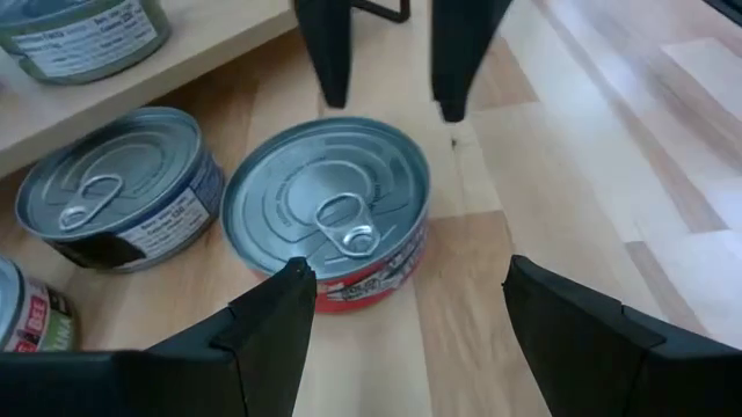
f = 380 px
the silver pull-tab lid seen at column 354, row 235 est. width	1.8 cm
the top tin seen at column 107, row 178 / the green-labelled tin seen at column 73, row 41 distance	7.4 cm
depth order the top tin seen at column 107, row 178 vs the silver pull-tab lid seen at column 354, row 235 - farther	the top tin
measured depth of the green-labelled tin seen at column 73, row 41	18.6 cm
